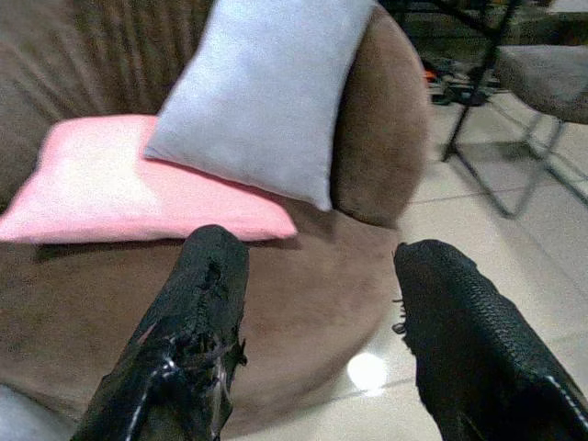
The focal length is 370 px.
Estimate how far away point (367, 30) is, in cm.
62.3
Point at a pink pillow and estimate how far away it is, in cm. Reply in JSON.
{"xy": [93, 190], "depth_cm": 52.1}
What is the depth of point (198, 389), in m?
0.062
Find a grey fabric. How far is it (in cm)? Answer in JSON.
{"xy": [248, 117], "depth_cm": 50.6}
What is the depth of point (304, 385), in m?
0.552
